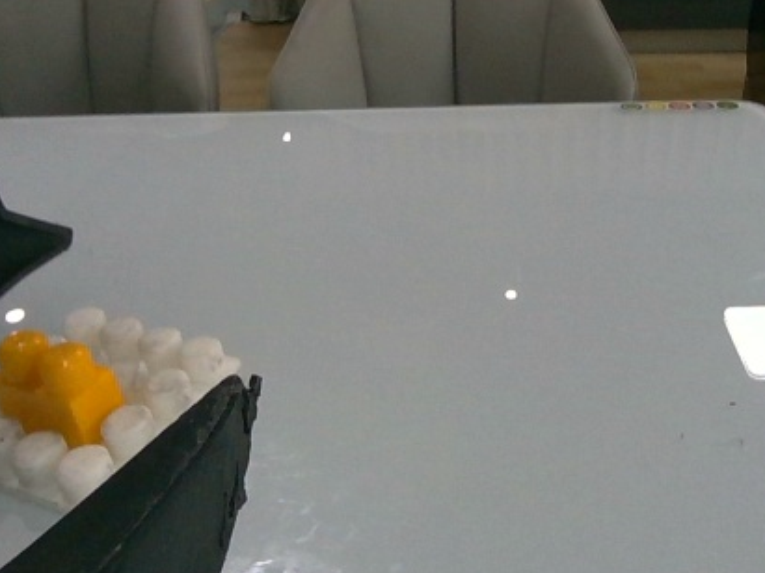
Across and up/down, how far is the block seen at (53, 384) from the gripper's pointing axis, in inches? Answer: 9.0 inches left, 8.1 inches down
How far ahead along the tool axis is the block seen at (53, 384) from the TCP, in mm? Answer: about 218 millimetres
